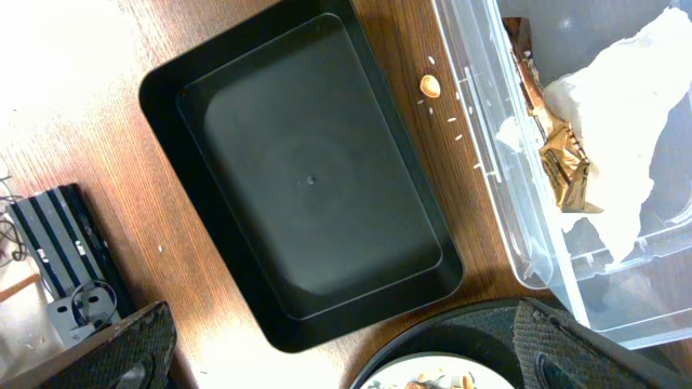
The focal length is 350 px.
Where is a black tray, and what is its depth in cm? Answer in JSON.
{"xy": [270, 109], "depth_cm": 31.4}
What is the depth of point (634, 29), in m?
0.282
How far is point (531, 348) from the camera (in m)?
0.087
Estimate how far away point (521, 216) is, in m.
0.312
